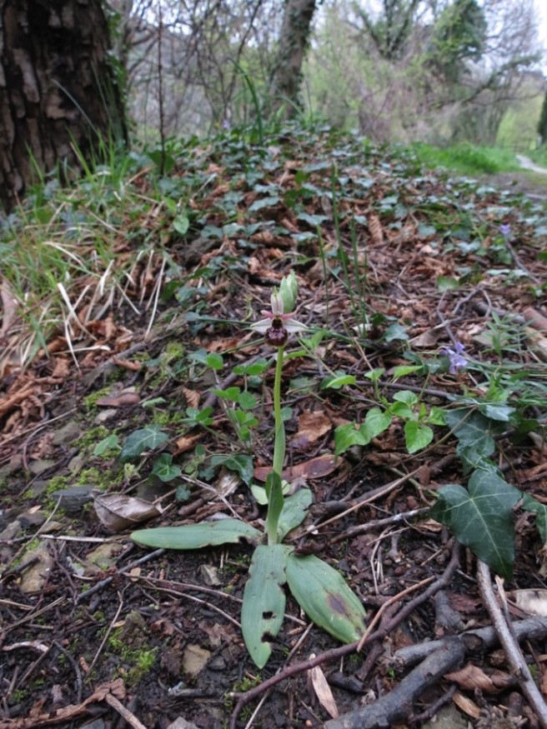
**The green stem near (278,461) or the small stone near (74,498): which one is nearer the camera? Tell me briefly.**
I'd say the green stem.

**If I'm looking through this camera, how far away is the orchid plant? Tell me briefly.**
Its depth is about 26.5 centimetres.

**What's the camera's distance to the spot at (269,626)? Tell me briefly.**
Roughly 22.9 centimetres.

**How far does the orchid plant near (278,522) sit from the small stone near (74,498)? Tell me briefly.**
About 13.1 centimetres apart.

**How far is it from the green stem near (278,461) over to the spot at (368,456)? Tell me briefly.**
Around 6.9 centimetres.

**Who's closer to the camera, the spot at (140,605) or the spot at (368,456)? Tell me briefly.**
I'd say the spot at (140,605).

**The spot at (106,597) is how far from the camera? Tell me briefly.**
It's roughly 25.5 centimetres from the lens.

